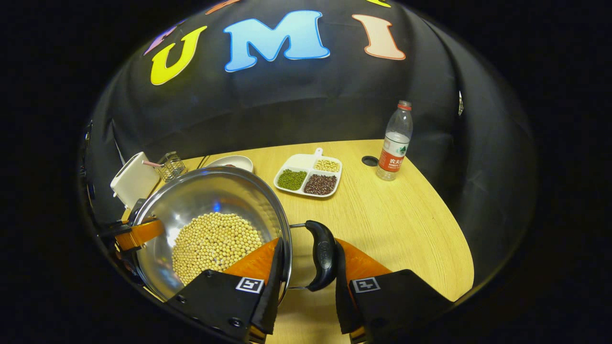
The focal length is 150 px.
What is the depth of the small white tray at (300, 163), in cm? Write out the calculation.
Physical span ~ 16.7 cm
Edge pixels: (282, 165), (340, 177)
Span in the image = sqrt((340 - 282)**2 + (177 - 165)**2) = 59 px
Distance from the camera = focal length * physical span / span in the image = 150 * 16.7 / 59 = 42.5 cm
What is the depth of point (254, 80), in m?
0.409
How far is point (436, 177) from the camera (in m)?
0.688
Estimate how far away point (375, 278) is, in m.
0.063
